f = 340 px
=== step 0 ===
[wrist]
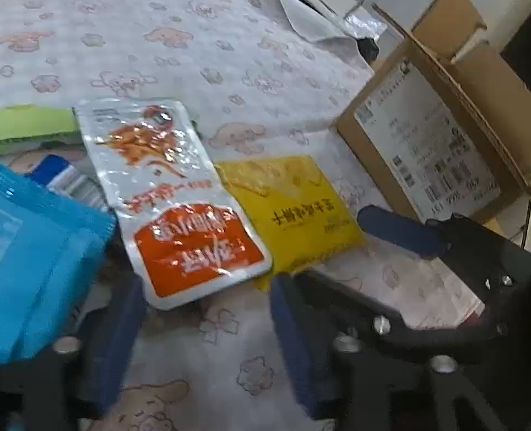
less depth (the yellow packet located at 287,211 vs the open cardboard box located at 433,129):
The yellow packet
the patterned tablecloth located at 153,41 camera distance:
25.0 cm
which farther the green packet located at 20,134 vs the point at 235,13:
The point at 235,13
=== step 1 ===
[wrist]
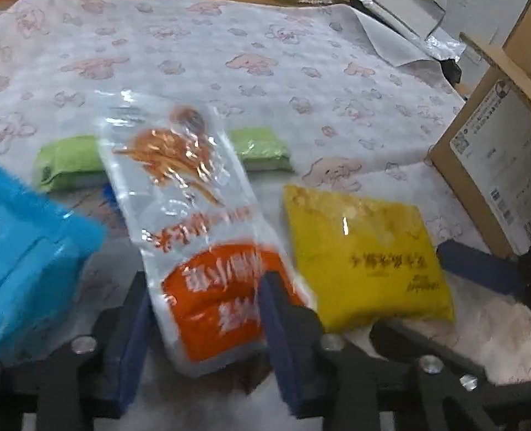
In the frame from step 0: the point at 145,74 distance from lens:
22.2 cm
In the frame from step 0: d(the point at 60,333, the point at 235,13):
40.0 cm
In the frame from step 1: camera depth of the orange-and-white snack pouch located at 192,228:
12.2 cm
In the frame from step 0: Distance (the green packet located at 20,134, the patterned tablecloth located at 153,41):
16.2 cm
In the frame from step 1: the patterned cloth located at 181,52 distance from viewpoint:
25.0 cm
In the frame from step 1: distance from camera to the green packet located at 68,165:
13.9 cm
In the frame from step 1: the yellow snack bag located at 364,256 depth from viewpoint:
15.7 cm
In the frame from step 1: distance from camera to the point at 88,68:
20.3 cm
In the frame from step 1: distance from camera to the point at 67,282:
9.8 cm
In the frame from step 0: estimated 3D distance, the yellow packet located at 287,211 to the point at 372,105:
14.4 cm
